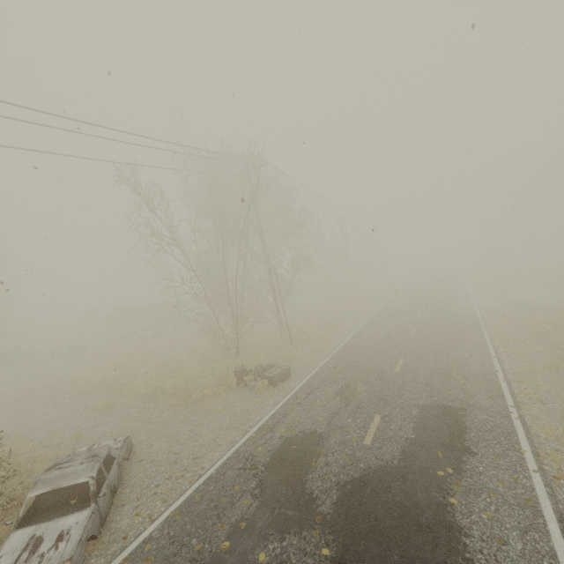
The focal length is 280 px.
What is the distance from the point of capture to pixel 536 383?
33.2ft

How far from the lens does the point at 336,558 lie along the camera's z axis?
4996 millimetres

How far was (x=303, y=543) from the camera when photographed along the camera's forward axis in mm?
5332

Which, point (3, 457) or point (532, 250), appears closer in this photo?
point (3, 457)

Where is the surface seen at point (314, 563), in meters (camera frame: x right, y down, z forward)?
(0.56, 4.95, 4.95)

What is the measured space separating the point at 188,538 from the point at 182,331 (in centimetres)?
2075

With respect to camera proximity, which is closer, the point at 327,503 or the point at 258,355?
the point at 327,503

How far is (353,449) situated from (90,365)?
62.9 ft

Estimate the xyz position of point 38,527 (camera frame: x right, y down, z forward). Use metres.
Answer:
(-5.10, 5.14, 5.91)

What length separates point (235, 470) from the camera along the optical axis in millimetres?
7582

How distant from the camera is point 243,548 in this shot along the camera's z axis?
17.7ft

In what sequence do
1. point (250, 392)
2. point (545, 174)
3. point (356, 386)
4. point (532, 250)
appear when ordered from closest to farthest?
1. point (356, 386)
2. point (250, 392)
3. point (545, 174)
4. point (532, 250)

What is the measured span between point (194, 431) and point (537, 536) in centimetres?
919

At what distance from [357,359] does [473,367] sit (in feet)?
15.9

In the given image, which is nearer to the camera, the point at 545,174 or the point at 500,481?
the point at 500,481

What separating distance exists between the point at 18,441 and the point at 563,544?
653 inches

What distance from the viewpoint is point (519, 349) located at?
1326 centimetres

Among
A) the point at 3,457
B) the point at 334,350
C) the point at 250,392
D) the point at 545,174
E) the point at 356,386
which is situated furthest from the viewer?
the point at 545,174

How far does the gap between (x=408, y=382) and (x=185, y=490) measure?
27.6 ft

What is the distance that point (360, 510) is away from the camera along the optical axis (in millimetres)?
5852

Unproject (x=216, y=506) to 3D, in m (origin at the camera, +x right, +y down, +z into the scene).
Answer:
(-1.51, 5.16, 6.49)

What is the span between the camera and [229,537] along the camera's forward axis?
5.67 metres
